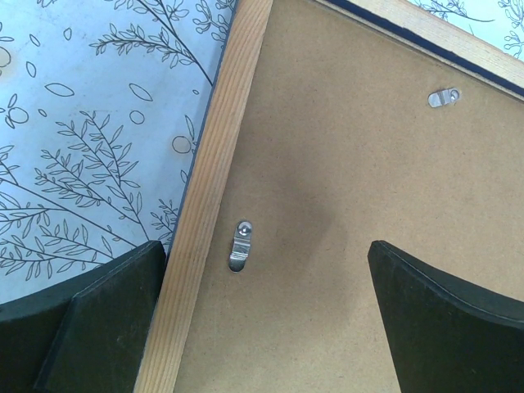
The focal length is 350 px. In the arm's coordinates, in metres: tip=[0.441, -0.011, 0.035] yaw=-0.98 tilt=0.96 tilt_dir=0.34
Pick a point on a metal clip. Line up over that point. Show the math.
Metal clip: at (240, 246)
Where the gripper would land: (258, 242)
Error right in the image ≈ -0.009 m
Error up in the image ≈ -0.001 m
Image right, in the arm's axes = (cos(yaw), sin(yaw)) = (cos(-0.98), sin(-0.98)) = (0.557, -0.830)
Image up, in the arm's axes = (-sin(yaw), cos(yaw)) = (0.830, 0.557)
Move = error right × image right + error up × image up = -0.009 × (0.557, -0.830) + (-0.001) × (0.830, 0.557) = (-0.006, 0.007) m
Target = tip + move = (0.441, -0.011) + (-0.006, 0.007) = (0.435, -0.004) m
Distance to move = √((-0.006)² + 0.007²) = 0.009 m
Already lined up (within 0.02 m)? 0.009 < 0.02, so yes
